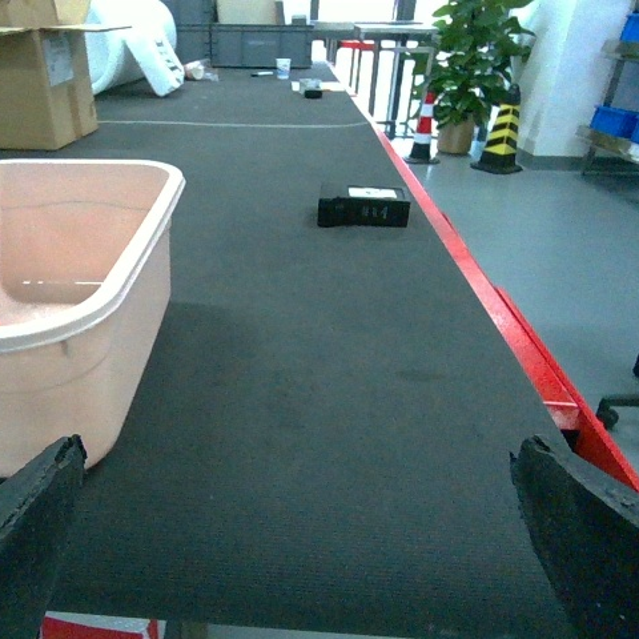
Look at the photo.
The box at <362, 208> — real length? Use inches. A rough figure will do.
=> 6in.
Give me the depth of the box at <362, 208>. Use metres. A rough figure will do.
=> 0.81m.
